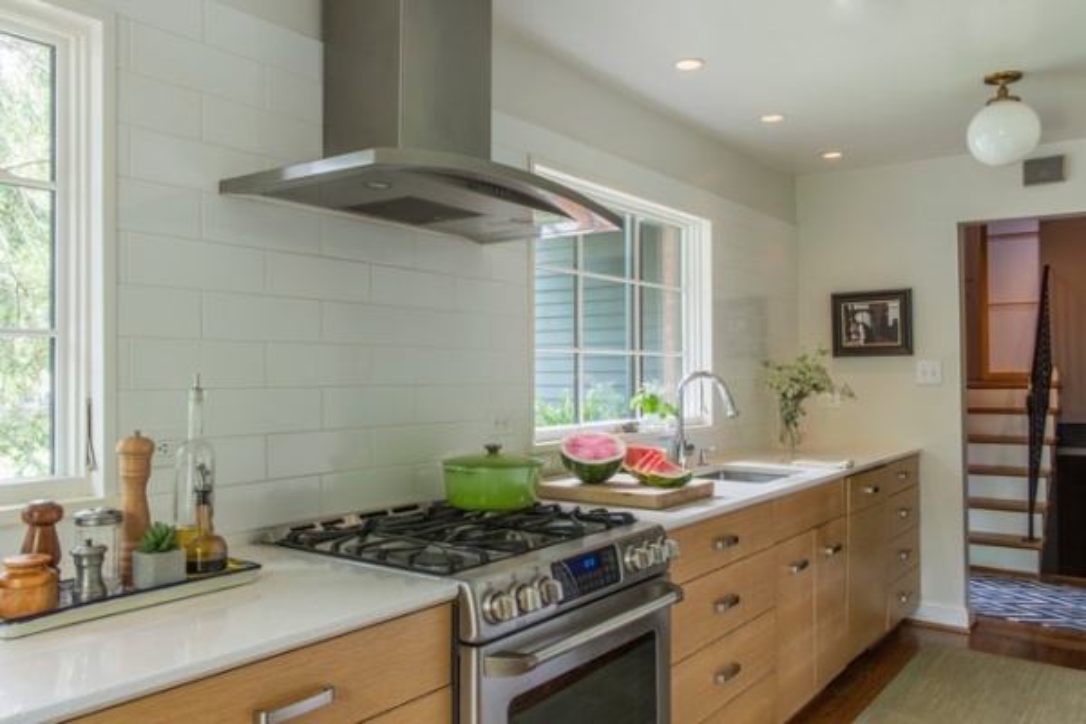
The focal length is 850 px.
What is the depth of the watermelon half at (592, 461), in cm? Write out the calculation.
Opposite edges: (559, 454), (626, 454)
Physical span ~ 19.9 cm
Apparent span = 626 - 559 = 67 px
Depth = focal length * physical span / apparent span = 850 * 19.9 / 67 = 252.5 cm
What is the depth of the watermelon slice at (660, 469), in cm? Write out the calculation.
Opposite edges: (640, 458), (685, 485)
Physical span ~ 15.3 cm
Apparent span = sqrt((685 - 640)**2 + (485 - 458)**2) = 52 px
Depth = focal length * physical span / apparent span = 850 * 15.3 / 52 = 250.1 cm
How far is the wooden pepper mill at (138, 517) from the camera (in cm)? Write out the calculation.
Opposite edges: (131, 434), (131, 583)
Physical span ~ 26.0 cm
Apparent span = 583 - 434 = 149 px
Depth = focal length * physical span / apparent span = 850 * 26.0 / 149 = 148.3 cm
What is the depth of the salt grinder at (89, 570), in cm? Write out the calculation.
Opposite edges: (88, 538), (91, 601)
Physical span ~ 9.8 cm
Apparent span = sqrt((91 - 88)**2 + (601 - 538)**2) = 63 px
Depth = focal length * physical span / apparent span = 850 * 9.8 / 63 = 132.2 cm
